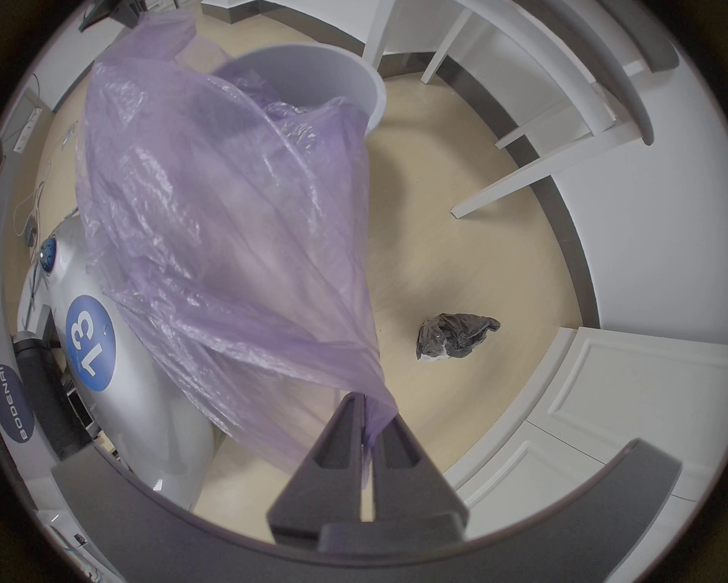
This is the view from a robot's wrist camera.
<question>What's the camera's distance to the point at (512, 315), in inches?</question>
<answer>Its depth is about 19.3 inches.</answer>
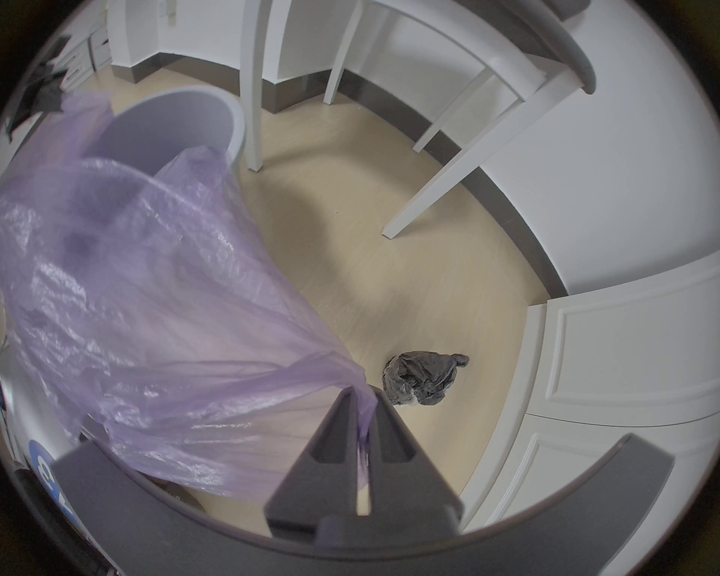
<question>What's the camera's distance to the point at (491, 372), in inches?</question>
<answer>Its depth is about 18.5 inches.</answer>
